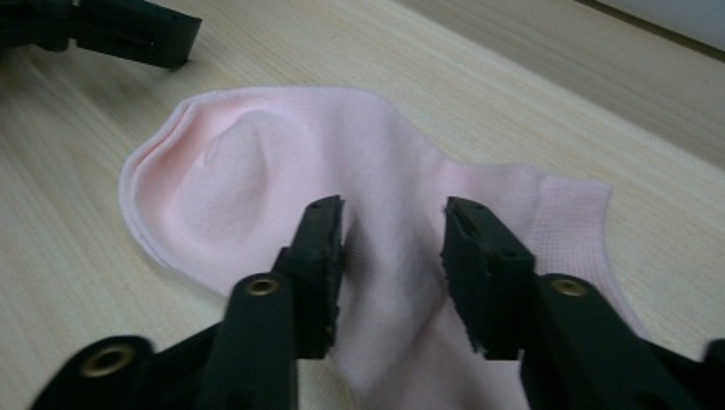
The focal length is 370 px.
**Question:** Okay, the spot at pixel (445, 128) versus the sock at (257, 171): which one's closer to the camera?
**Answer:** the sock at (257, 171)

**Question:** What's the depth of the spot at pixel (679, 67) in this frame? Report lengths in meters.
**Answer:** approx. 0.138 m

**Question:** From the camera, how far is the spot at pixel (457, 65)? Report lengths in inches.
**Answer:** approx. 5.8 in

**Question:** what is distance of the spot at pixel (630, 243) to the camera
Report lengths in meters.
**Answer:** approx. 0.116 m

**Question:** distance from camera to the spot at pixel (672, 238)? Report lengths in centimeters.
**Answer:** approx. 11.5 cm

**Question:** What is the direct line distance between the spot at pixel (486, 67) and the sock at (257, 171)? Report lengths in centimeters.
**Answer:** approx. 9.8 cm

